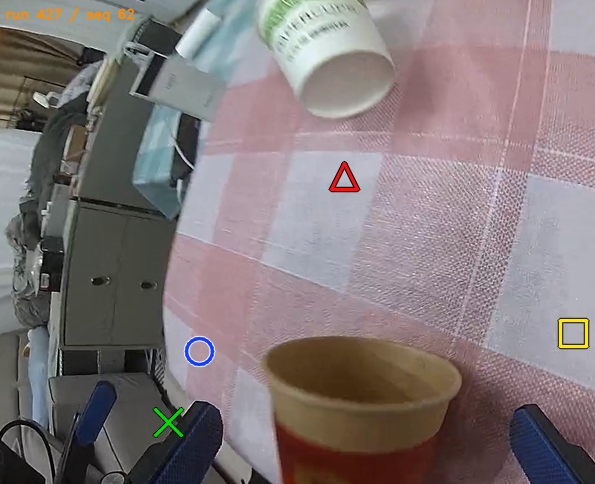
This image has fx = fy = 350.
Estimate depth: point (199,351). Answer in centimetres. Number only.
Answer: 28.3
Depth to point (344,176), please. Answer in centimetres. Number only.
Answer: 19.9
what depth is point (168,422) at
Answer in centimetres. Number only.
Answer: 113.7
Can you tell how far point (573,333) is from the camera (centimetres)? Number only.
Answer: 9.8
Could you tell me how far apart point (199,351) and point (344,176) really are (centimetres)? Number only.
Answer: 19.1
